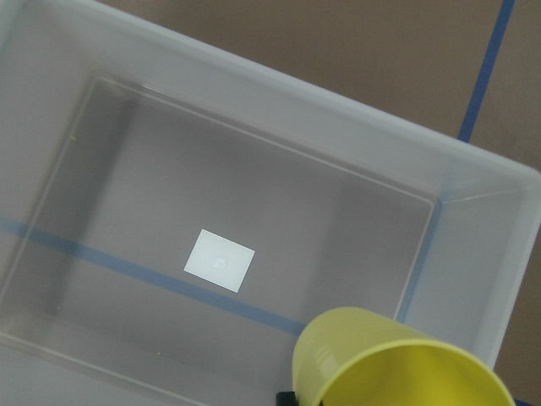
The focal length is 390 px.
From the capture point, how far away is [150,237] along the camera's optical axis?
302mm

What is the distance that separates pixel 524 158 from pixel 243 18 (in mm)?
257

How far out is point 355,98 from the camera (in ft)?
1.043

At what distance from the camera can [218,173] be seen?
30.7 cm

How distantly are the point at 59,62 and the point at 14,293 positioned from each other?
0.565ft

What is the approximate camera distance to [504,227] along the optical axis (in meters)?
0.236

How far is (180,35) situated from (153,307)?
0.637ft

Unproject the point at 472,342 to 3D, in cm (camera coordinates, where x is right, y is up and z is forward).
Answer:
(11.6, -7.9, 22.5)

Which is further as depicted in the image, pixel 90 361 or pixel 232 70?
pixel 90 361

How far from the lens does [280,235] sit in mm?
308

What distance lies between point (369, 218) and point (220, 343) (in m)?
0.152

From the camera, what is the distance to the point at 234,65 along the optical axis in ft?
0.712

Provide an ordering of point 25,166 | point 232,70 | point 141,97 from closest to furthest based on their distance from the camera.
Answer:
point 232,70, point 25,166, point 141,97

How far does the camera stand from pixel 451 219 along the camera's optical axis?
296mm

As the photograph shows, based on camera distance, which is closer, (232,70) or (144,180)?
(232,70)

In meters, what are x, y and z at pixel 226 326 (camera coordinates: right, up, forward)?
(-0.034, -0.093, 0.301)

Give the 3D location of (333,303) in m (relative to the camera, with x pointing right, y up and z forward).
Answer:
(0.049, -0.077, 0.308)

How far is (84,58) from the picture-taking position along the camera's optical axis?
0.938ft

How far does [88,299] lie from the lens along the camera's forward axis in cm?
29.6

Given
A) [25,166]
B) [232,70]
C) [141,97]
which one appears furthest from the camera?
[141,97]

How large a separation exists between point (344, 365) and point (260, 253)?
0.155m

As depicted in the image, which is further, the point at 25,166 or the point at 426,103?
the point at 426,103

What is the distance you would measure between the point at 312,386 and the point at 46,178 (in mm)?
253
